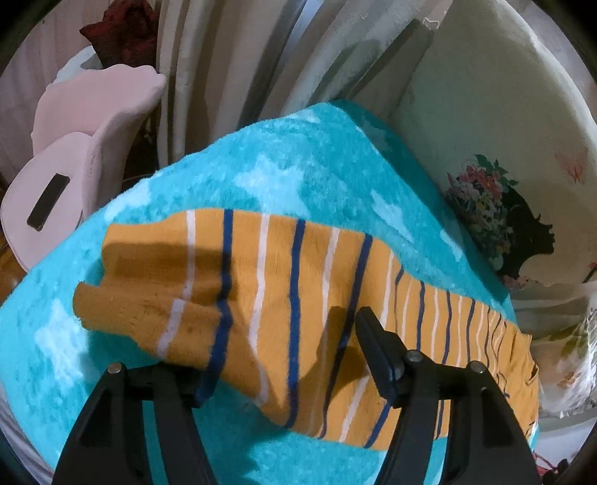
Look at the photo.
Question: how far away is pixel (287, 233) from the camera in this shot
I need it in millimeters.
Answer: 125

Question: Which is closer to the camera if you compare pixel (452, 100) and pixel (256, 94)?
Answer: pixel (452, 100)

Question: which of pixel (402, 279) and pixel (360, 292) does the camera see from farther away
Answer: pixel (402, 279)

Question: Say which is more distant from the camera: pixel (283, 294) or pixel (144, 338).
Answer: pixel (283, 294)

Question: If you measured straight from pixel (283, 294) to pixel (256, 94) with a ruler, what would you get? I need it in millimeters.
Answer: 368

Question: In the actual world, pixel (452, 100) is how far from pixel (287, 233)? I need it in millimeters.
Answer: 209

